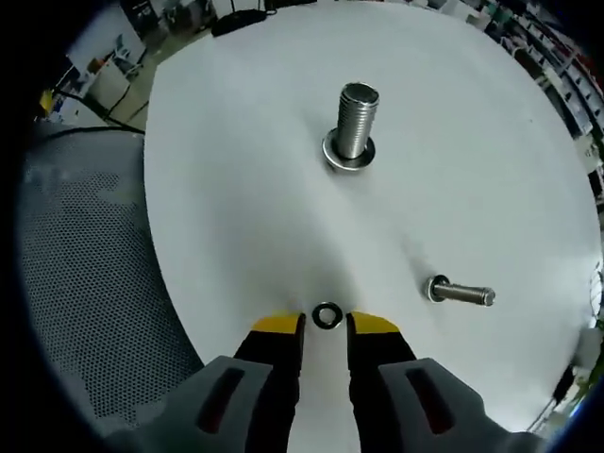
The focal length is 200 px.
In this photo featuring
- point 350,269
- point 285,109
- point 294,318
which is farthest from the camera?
point 285,109

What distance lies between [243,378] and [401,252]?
125 mm

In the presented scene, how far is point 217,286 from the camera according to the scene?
0.430 feet

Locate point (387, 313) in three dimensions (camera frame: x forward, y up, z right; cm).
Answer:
(12.6, -6.2, 5.1)

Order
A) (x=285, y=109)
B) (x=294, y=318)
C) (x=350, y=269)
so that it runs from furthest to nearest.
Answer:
(x=285, y=109)
(x=350, y=269)
(x=294, y=318)

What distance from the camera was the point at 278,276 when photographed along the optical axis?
0.433ft

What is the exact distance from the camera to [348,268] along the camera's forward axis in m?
0.13

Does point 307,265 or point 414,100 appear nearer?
point 307,265

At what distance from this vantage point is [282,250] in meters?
0.14

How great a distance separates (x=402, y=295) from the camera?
12.8 centimetres

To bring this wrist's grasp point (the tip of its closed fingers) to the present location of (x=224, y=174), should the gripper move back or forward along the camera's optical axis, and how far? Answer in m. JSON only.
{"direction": "forward", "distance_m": 0.019}

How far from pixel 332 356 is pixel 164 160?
0.23m

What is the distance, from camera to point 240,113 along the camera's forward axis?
0.520 ft

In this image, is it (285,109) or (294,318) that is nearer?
(294,318)

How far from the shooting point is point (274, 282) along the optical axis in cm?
13.1

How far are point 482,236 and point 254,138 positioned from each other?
22.0cm

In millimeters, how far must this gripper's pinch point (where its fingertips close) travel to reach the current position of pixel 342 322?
13

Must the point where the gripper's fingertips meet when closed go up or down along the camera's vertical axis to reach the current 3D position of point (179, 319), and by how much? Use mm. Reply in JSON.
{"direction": "down", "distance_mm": 22}

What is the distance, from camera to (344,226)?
0.450ft

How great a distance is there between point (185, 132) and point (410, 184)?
219mm

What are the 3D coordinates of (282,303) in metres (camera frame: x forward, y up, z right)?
(0.129, -0.053, -0.022)

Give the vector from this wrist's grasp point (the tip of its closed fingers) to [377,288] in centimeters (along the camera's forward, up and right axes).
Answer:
(0.2, 1.3, 3.2)

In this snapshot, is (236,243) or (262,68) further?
(262,68)

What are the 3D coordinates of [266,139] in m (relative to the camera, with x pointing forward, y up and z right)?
(0.152, 0.073, -0.041)

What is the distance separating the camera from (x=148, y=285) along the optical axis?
12.9 cm

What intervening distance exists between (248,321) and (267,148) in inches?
5.26

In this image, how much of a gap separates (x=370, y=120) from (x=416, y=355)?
6.64 inches
